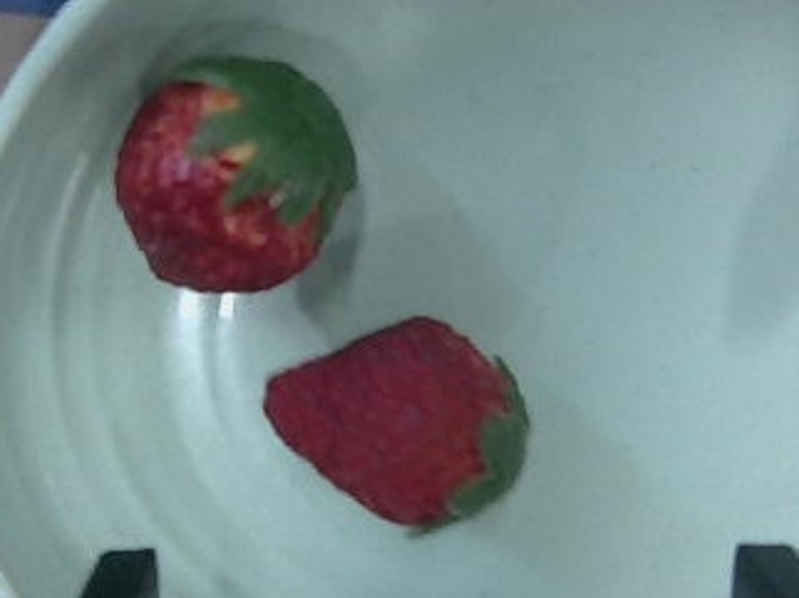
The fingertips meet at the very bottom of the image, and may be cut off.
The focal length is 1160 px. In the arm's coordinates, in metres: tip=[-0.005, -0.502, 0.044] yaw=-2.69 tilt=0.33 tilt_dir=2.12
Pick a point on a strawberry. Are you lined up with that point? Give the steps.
Strawberry: at (234, 162)
Going straight down, the gripper lands at: (430, 455)
Error right in the picture ≈ -0.026 m
Error up in the picture ≈ 0.057 m
Picture right, in the arm's axes = (cos(yaw), sin(yaw)) = (cos(-2.69), sin(-2.69)) = (-0.900, -0.436)
Picture up, in the arm's axes = (-sin(yaw), cos(yaw)) = (0.436, -0.900)
Move = error right × picture right + error up × picture up = -0.026 × (-0.900, -0.436) + 0.057 × (0.436, -0.900) = (0.048, -0.040) m
Goal = tip + move = (-0.005, -0.502) + (0.048, -0.040) = (0.043, -0.542) m
Distance to move = √(0.048² + (-0.040)²) = 0.062 m
Lined up (within 0.02 m)? 0.062 ≥ 0.02, so no
